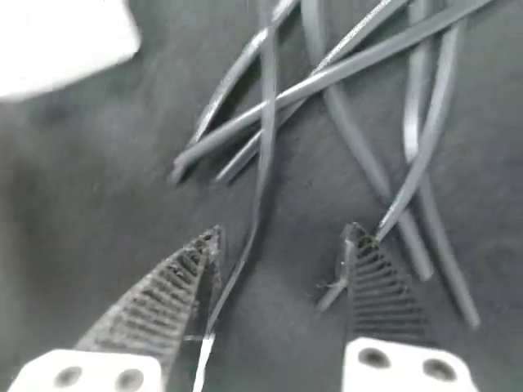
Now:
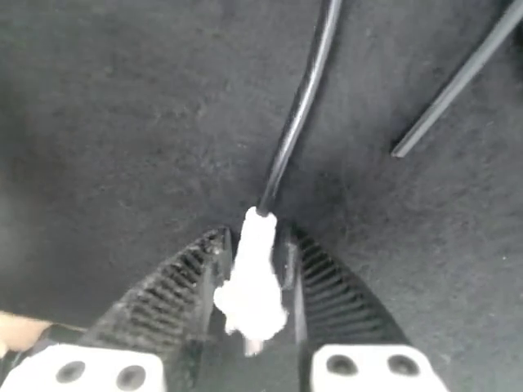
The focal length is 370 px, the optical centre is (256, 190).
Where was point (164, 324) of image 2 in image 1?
moved
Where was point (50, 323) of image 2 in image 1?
out of view
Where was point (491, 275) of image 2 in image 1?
out of view
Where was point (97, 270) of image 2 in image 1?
hidden
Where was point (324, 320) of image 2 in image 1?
on the gripper
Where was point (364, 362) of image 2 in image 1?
on the gripper
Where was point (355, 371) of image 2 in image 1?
on the gripper
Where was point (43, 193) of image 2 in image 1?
[59, 295]
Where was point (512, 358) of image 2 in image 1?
out of view
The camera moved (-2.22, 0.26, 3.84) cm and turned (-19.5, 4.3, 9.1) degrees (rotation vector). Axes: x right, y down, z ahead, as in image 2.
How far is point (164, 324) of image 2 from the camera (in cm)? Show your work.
Same point in image 1: it moved, so can't triangulate
Estimated depth ~ 8.6 cm
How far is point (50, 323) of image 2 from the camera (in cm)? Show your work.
Same point in image 1: out of view, so can't triangulate
Estimated depth ~ 15.0 cm
